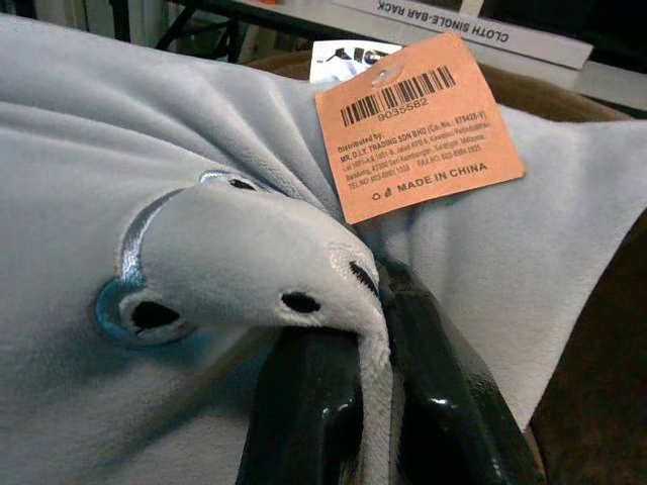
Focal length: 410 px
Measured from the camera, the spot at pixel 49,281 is 7cm away.
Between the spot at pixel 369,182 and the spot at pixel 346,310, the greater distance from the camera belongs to the spot at pixel 369,182.
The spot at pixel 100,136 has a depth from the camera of 10cm.
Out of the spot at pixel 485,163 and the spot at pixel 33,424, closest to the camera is the spot at pixel 33,424.
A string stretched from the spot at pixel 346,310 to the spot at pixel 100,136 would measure 8cm.
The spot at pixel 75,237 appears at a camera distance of 7cm.
